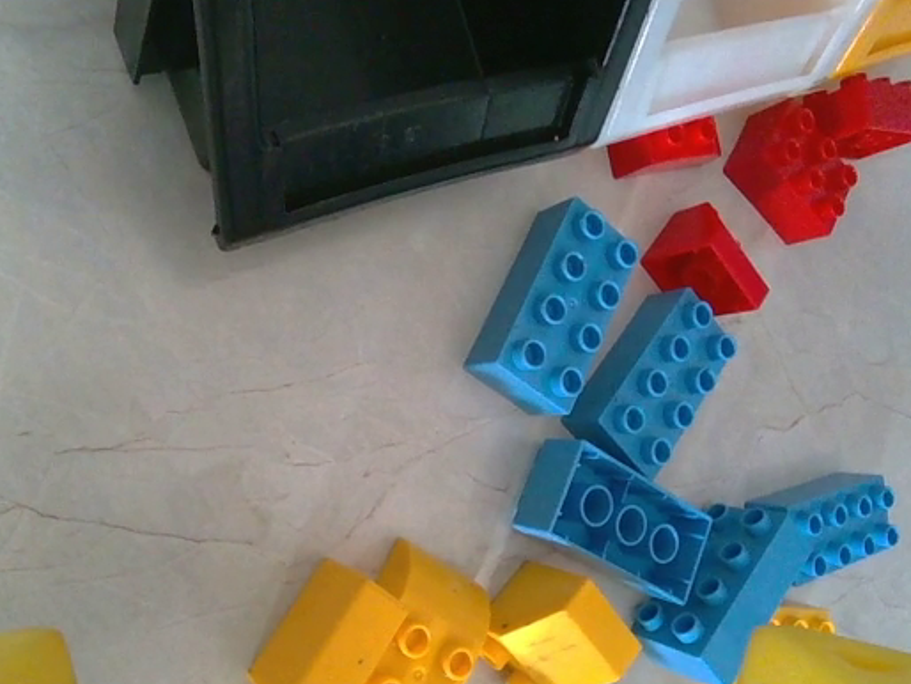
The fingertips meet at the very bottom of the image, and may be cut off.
State the lateral offset of the white plastic bin at pixel 727,39 with respect to the gripper tips.
(A) 4.0 inches to the right
(B) 4.0 inches to the left
A
How far to the side of the end effector does the black rectangular plastic bin at pixel 334,93 lie?
(A) 0.8 inches to the right
(B) 0.8 inches to the left
B
tcp to the black rectangular plastic bin at pixel 334,93 along the approach axis, how far
(A) 1.3 inches
(B) 6.1 inches
(C) 2.2 inches
(D) 3.7 inches
B
tell me up or down in the wrist image to point at the white plastic bin at pixel 727,39
(A) down
(B) up
B
